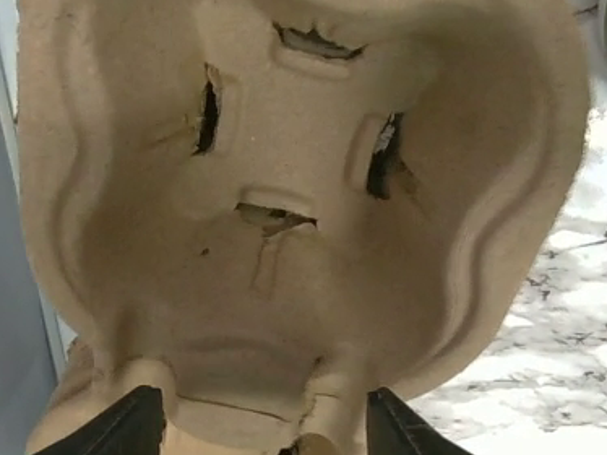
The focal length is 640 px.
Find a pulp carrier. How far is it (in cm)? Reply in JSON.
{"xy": [286, 114], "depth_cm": 15.8}
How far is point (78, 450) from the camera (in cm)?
9.9
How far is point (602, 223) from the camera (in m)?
0.197
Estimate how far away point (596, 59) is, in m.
0.169
